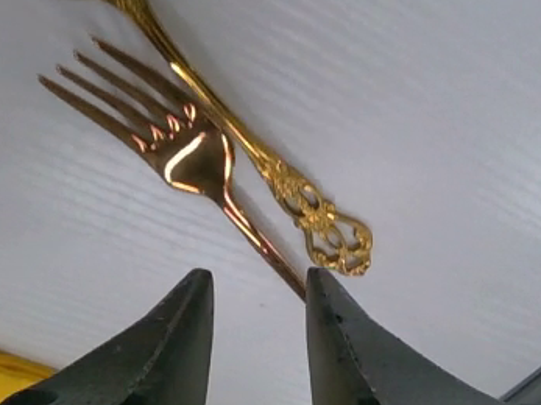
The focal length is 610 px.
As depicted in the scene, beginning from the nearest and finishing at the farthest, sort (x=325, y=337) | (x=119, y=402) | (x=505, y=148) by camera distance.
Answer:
1. (x=119, y=402)
2. (x=325, y=337)
3. (x=505, y=148)

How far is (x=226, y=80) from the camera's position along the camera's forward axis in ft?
0.523

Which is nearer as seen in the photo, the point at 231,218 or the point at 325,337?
the point at 325,337

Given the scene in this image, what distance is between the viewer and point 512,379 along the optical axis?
0.775ft

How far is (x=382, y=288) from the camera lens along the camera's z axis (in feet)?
0.675

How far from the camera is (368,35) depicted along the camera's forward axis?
15.4 centimetres

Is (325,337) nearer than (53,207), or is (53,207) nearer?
(325,337)

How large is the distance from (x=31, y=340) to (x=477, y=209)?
157 mm

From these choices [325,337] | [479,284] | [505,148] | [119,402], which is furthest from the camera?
[479,284]

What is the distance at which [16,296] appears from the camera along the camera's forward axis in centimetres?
20.2

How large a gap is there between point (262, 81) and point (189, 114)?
0.070ft

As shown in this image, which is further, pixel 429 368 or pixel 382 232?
pixel 382 232

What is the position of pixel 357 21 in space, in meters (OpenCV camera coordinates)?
(0.022, -0.045, 0.152)

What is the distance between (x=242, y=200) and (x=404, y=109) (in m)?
0.053

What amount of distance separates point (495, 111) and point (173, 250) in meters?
0.104

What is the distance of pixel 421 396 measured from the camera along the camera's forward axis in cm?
7.6

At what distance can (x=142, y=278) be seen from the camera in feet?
0.653

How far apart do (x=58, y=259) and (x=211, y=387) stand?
0.260ft

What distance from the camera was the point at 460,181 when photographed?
181mm

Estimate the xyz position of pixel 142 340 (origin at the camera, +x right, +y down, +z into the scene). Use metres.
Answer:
(-0.020, 0.022, 0.098)

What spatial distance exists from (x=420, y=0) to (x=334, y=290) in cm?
7.5

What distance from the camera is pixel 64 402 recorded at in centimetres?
7.2

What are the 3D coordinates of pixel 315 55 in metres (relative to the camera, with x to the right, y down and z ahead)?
(0.012, -0.038, 0.156)
